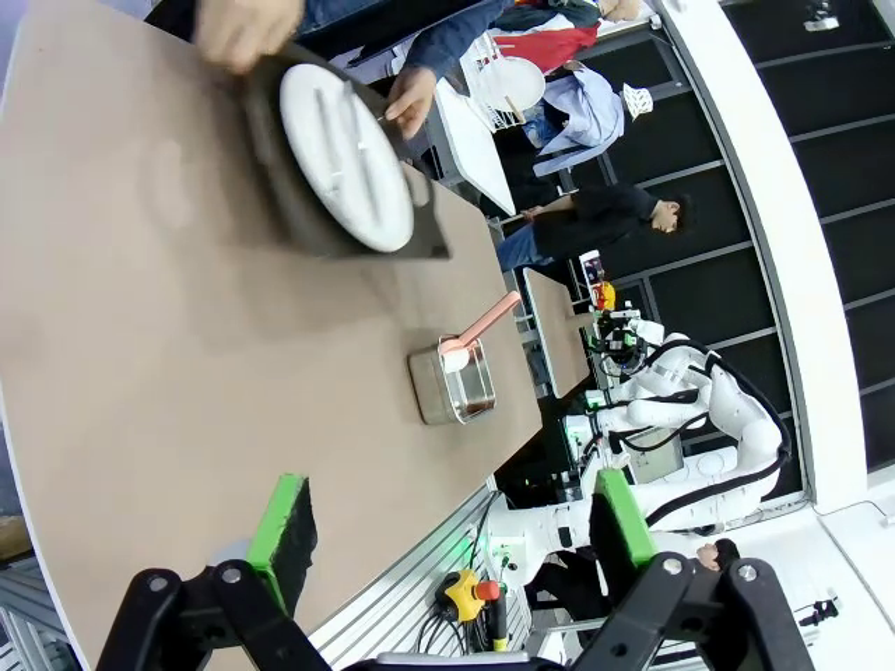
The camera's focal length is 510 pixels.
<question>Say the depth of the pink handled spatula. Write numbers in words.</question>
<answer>twenty-nine inches</answer>
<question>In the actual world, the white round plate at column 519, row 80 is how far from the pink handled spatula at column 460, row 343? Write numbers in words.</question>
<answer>fifty-three inches</answer>
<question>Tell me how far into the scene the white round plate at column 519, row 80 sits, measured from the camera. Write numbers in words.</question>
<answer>sixty-six inches</answer>
